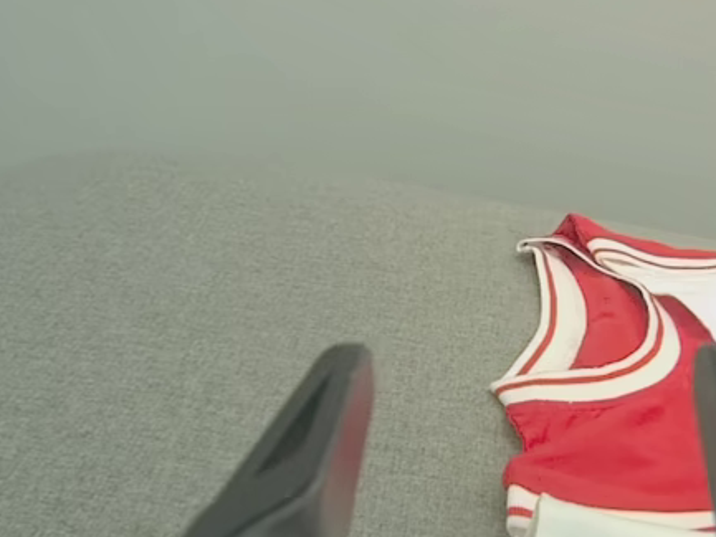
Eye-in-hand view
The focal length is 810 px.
Operator: Checking: how far is the point at (x=396, y=42) from my camera right now?
(A) 30.9 inches
(B) 64.7 inches
Robot: A
Operator: Straight-line distance, the point at (x=579, y=309) to the point at (x=396, y=42)?
(A) 4.1 inches
(B) 39.3 inches
(C) 18.5 inches
(D) 8.7 inches
Robot: C
Operator: Which of the point at (x=53, y=131) and the point at (x=579, y=309) is at the greater distance from the camera?
(A) the point at (x=579, y=309)
(B) the point at (x=53, y=131)
Robot: B
